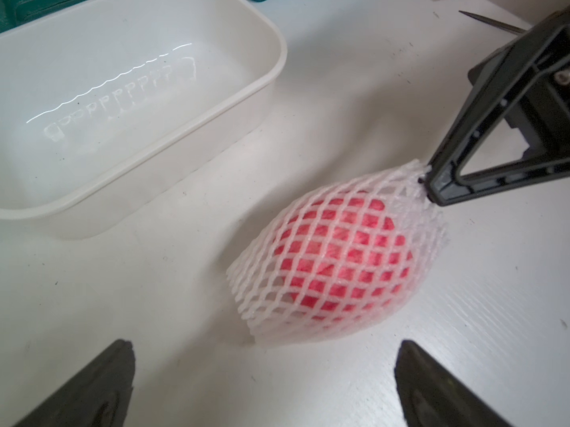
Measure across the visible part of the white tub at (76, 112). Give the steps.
True span ≈ 16.6 cm
Edge pixels: (74, 5), (149, 200)
Span in pixels = √((149 − 74)² + (200 − 5)²) = 209 px
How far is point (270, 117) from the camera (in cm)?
26.8
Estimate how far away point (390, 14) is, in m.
0.359
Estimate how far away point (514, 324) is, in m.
0.198
